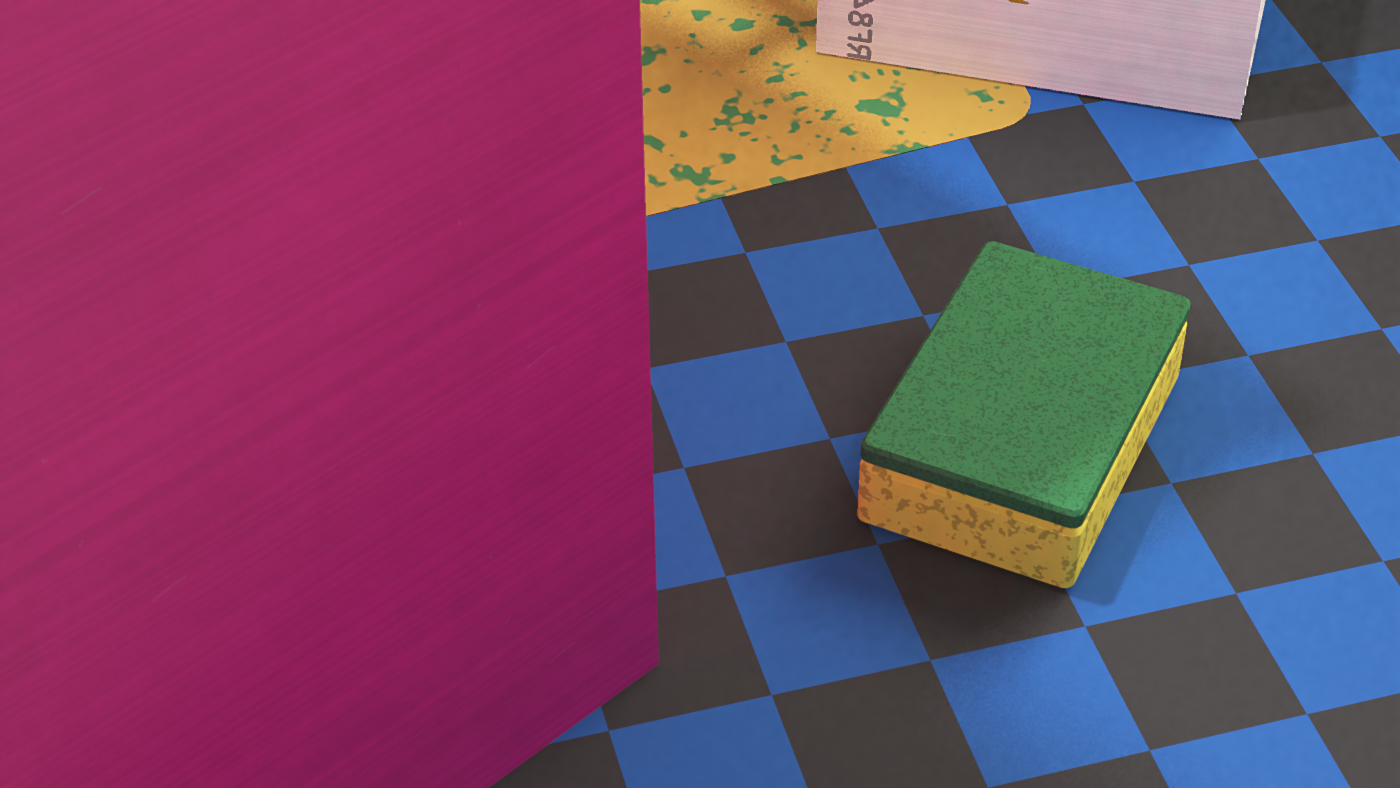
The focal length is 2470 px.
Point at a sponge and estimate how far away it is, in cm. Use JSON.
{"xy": [1023, 413], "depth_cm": 60.4}
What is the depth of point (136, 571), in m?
0.435
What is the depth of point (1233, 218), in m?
0.702
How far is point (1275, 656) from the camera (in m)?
0.582
